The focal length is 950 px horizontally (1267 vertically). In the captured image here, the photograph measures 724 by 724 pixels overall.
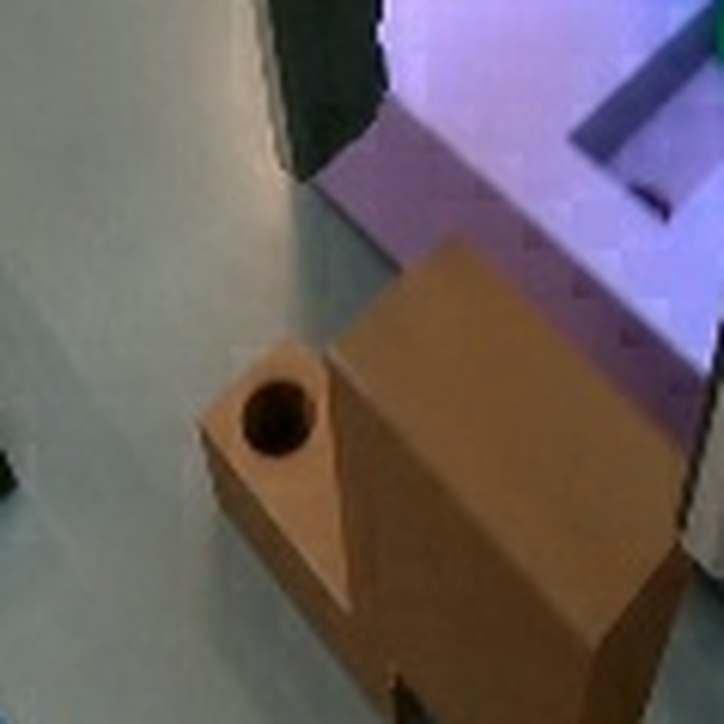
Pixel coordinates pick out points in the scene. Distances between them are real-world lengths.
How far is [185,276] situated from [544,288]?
12.1 centimetres

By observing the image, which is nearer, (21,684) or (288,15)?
(288,15)

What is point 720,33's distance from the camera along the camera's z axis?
0.955ft

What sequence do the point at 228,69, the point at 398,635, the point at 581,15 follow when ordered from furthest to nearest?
1. the point at 228,69
2. the point at 581,15
3. the point at 398,635

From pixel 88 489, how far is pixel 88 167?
101 mm

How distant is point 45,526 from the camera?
268 mm

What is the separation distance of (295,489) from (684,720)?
0.348ft

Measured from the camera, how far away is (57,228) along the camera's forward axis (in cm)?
32.4

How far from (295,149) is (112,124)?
0.657ft

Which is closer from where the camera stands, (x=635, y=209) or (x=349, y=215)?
(x=635, y=209)

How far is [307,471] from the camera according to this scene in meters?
0.234

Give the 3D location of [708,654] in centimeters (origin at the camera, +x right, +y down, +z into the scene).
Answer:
(9.0, 5.7, 23.4)

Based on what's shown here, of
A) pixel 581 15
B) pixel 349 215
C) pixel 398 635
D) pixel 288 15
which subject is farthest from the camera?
pixel 349 215

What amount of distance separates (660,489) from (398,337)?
0.047 meters

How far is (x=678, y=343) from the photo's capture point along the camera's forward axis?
21.5cm

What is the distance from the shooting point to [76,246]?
12.59 inches

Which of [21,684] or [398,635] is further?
[21,684]

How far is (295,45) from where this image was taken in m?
0.158

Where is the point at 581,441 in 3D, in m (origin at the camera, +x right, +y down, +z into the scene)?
(0.035, 0.009, 0.148)

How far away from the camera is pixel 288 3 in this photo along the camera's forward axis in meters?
0.154

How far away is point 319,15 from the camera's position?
158 mm

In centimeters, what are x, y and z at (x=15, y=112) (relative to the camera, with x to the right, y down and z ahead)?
(-12.1, -6.5, 35.4)

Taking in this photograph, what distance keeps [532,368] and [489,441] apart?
0.013 meters
